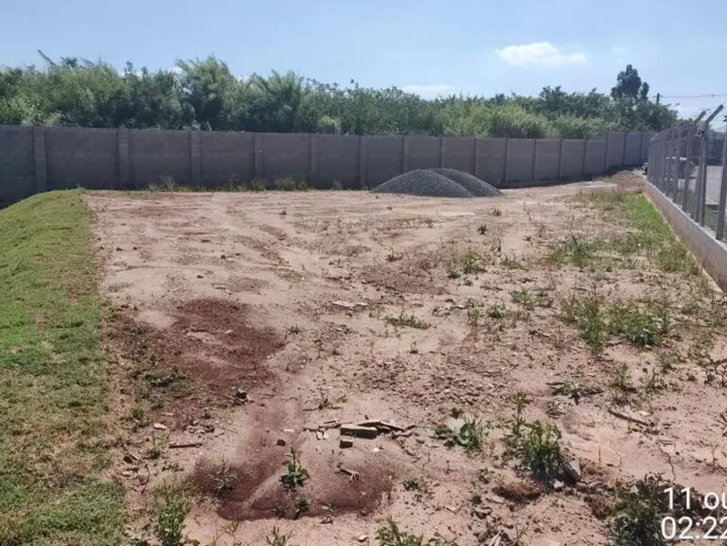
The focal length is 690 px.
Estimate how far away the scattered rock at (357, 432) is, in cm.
437.9
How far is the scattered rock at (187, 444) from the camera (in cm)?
419.1
